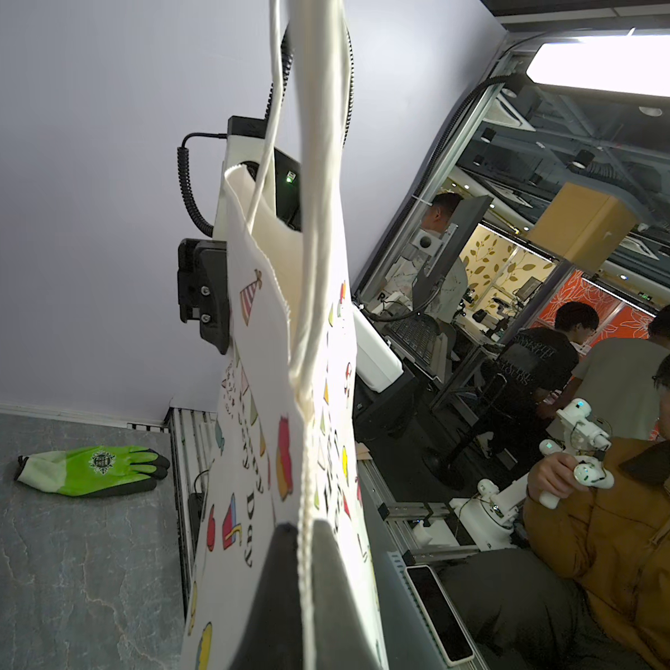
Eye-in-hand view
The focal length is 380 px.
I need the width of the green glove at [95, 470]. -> 8 centimeters.
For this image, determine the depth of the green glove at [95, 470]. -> 64 centimeters.
